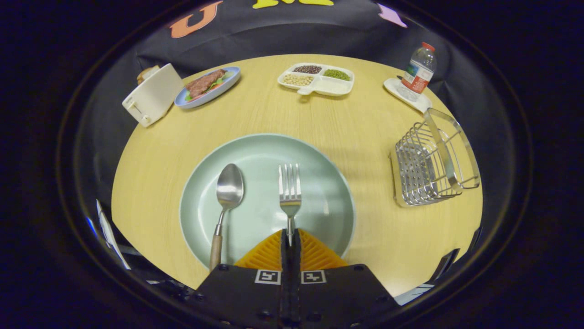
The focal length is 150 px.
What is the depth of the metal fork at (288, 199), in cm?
16.4
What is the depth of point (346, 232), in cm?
12.5
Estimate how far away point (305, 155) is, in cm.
17.0
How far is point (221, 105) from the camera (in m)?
0.248
